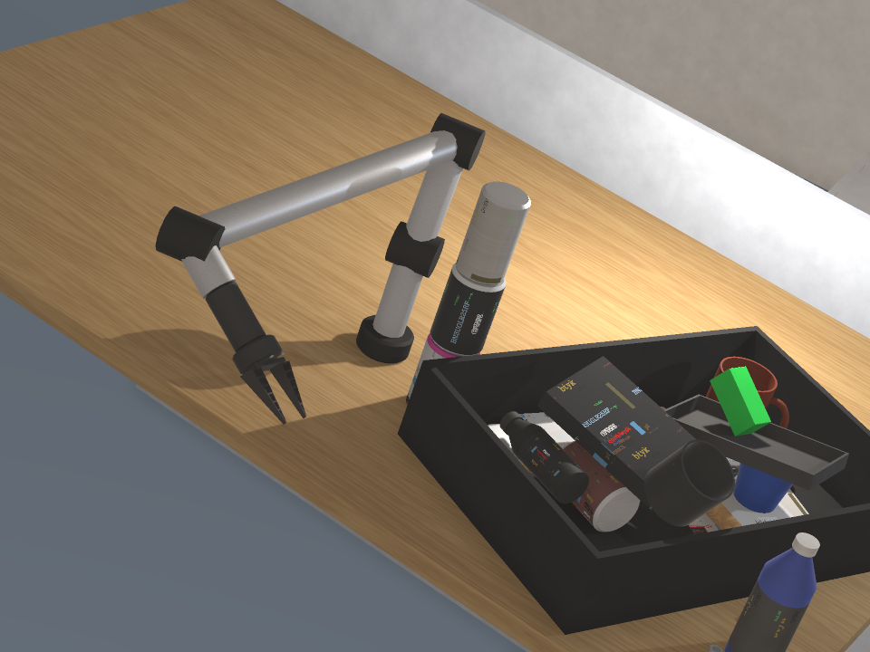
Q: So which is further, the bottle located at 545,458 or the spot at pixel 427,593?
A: The spot at pixel 427,593 is the farther one.
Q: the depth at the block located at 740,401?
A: Somewhere near 2.83 m.
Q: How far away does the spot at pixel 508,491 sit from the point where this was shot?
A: That's 2.58 m.
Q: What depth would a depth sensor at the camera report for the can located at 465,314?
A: 2.72 m.
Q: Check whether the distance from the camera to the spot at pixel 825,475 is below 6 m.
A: yes
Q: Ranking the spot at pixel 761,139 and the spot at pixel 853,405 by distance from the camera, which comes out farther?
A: That would be the spot at pixel 761,139.
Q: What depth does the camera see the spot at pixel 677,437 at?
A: Estimated at 2.74 m.
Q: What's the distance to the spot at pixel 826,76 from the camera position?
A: The camera is 6.10 m from the spot at pixel 826,76.
